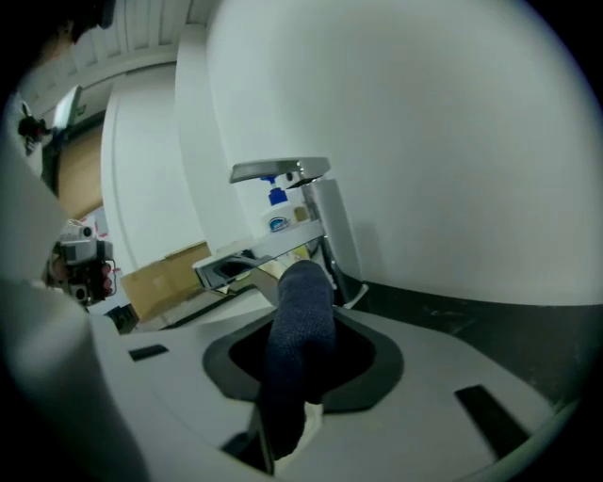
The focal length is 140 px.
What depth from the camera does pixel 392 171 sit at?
0.438ft

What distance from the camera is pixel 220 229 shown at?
57.1 cm

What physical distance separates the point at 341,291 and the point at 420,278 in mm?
107

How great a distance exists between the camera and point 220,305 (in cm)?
27.9

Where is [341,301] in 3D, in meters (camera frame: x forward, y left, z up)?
(0.154, -0.047, -0.075)

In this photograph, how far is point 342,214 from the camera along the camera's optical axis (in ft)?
0.489

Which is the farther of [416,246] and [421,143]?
[416,246]

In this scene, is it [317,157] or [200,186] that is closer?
[317,157]

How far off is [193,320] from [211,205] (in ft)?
1.551

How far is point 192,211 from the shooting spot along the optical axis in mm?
754

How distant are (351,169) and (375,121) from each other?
6.6 cm

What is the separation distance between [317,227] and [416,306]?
0.447 feet

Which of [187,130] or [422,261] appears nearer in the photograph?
[422,261]

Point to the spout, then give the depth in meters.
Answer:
(247,261), 0.097 meters

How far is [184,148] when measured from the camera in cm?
47.2

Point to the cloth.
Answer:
(300, 315)

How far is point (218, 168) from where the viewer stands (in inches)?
22.05

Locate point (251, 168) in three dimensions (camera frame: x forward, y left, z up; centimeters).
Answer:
(10.6, 4.1, 5.6)

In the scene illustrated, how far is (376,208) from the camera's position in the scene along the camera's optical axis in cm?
16.8
